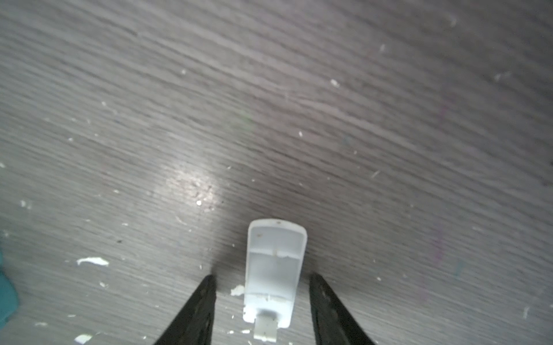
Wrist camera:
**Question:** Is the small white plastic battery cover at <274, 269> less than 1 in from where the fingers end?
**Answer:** yep

